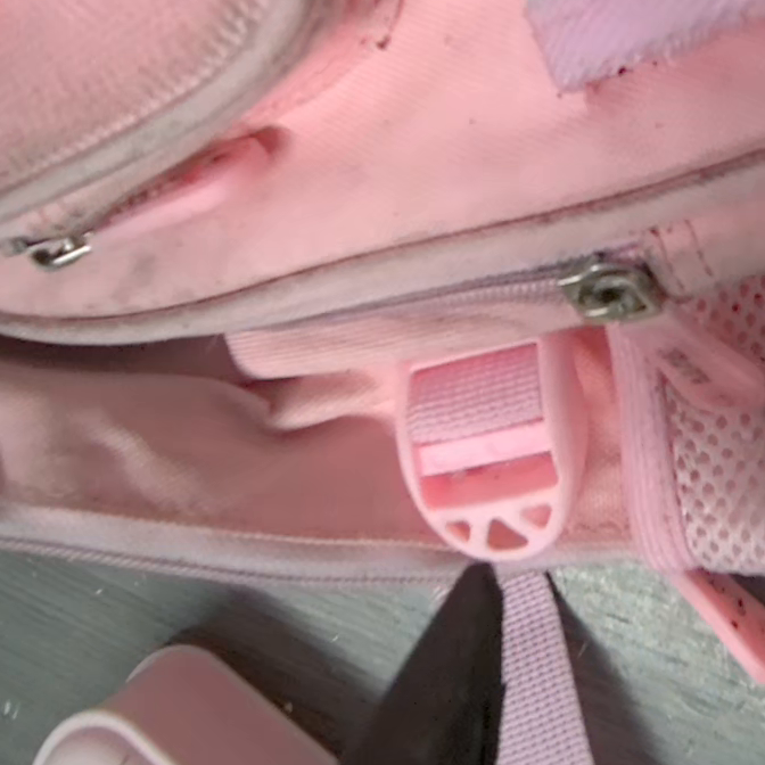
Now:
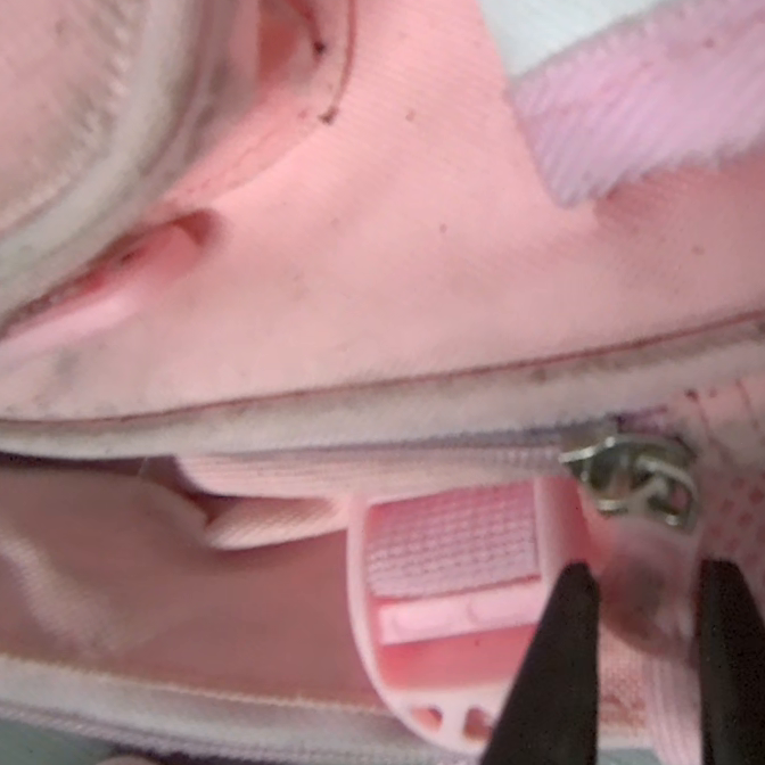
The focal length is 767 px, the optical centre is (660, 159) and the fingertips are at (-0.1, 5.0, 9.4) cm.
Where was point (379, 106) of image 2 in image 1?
[423, 34]
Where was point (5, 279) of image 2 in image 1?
[145, 154]
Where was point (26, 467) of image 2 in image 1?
[112, 370]
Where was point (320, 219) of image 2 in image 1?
[373, 122]
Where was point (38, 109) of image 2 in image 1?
[191, 20]
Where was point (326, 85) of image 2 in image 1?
[383, 19]
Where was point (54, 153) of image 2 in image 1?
[202, 51]
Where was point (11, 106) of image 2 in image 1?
[166, 20]
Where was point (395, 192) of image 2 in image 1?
[435, 97]
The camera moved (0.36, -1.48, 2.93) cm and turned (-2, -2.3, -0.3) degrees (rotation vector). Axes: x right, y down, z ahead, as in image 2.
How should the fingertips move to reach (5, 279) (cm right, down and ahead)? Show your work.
Match in image 1: (145, 154)
Lens distortion: small
With the camera's turn undone = (145, 154) rotated by (2, 2.3, 0.3) degrees = (188, 125)
Disparity in x = 188 - 5 = 183 px
Pixels from centre = 188 - 660 = -472 px
Depth = (focal length × move right - pixels from centre × move ahead) / disparity = (767 × 0.36 - (-472) × 2.93) / 183 = (276.12 - (-1382.96)) / 183 = 1659.08 / 183 = 9.1 cm
Right of the camera = (x - centre x) × depth / focal length = (5 - 660) × 9.1 / 767 = -7.8 cm
Down from the camera = (y - centre y) × depth / focal length = (279 - 159) × 9.1 / 767 = 1.4 cm
From the fingertips = (right, down, depth) - fingertips = (-7.8, 1.4, 9.1) - (-0.1, 5.0, 9.4) = (-7.7, -3.6, -0.3) cm
Between the fingers? no
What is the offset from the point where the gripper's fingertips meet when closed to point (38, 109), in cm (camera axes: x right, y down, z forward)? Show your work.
Match in image 1: (191, 20)
Lens distortion: small
With the camera's turn undone = (191, 20) rotated by (2, 2.3, 0.3) degrees = (230, -7)
Disparity in x = 230 - 38 = 192 px
Pixels from centre = 230 - 660 = -430 px
Depth = (focal length × move right - pixels from centre × move ahead) / disparity = (767 × 0.36 - (-430) × 2.93) / 192 = (276.12 - (-1259.9)) / 192 = 1536.02 / 192 = 8.0 cm
Right of the camera = (x - centre x) × depth / focal length = (38 - 660) × 8.0 / 767 = -6.5 cm
Down from the camera = (y - centre y) × depth / focal length = (109 - 159) × 8.0 / 767 = -0.5 cm
From the fingertips = (right, down, depth) - fingertips = (-6.5, -0.5, 8.0) - (-0.1, 5.0, 9.4) = (-6.4, -5.5, -1.4) cm
Between the fingers? no
